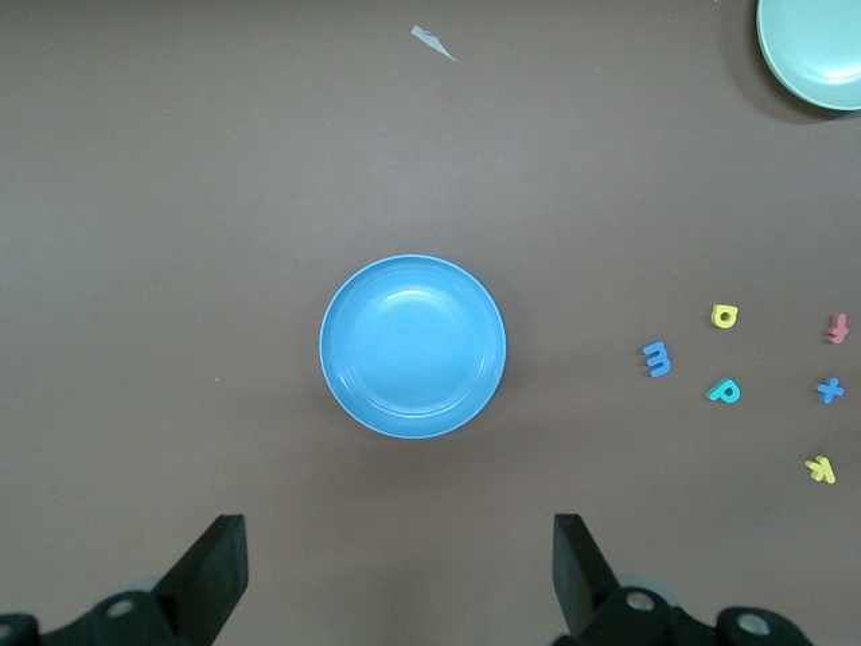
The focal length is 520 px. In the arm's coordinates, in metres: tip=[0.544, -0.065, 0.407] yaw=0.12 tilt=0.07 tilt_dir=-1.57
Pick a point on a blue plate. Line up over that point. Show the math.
Blue plate: pixel (413, 345)
Where the gripper would land: (428, 327)
Error right in the picture ≈ -0.016 m
Error up in the picture ≈ -0.019 m
Picture right, in the arm's axes = (cos(yaw), sin(yaw)) = (cos(0.12), sin(0.12)) = (0.993, 0.120)
Picture up, in the arm's axes = (-sin(yaw), cos(yaw)) = (-0.120, 0.993)
Move = error right × picture right + error up × picture up = -0.016 × (0.993, 0.120) + (-0.019) × (-0.120, 0.993) = (-0.014, -0.021) m
Goal = tip + move = (0.544, -0.065) + (-0.014, -0.021) = (0.530, -0.086) m
Length of the move = √((-0.014)² + (-0.021)²) = 0.025 m
Lined up before the move (within 0.02 m)? 0.025 ≥ 0.02, so no
